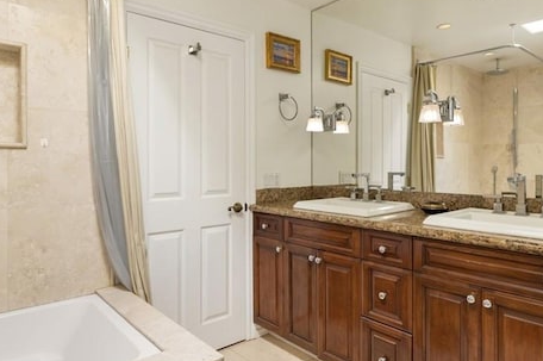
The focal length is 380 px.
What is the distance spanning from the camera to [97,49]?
6.46 ft

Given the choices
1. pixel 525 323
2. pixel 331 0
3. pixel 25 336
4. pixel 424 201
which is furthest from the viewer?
pixel 331 0

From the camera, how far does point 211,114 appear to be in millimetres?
2504

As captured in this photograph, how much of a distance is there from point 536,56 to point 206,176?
1972 mm

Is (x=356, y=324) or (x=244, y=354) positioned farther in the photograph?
(x=244, y=354)

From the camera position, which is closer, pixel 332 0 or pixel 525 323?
pixel 525 323

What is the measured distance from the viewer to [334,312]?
2129mm

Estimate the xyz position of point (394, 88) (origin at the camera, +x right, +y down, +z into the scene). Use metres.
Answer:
(0.85, -0.63, 2.56)

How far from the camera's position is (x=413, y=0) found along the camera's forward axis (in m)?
2.40

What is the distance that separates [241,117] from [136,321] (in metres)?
1.43

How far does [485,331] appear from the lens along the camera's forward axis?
1.49 meters

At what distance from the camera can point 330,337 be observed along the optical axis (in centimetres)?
215

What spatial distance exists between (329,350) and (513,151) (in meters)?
1.48

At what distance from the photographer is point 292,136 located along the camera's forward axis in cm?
291

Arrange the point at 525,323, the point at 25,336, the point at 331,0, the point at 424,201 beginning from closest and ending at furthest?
the point at 525,323
the point at 25,336
the point at 424,201
the point at 331,0

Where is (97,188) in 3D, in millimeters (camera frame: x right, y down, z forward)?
(-890, 40, 2039)

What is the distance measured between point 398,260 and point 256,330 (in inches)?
53.7

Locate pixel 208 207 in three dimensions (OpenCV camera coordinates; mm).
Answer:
(-397, 174, 2515)

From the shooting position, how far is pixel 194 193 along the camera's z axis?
96.5 inches

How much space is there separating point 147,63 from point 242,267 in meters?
1.45

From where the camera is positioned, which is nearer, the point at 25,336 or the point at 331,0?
the point at 25,336

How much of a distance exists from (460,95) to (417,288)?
1160 mm

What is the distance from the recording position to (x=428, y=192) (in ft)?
7.79
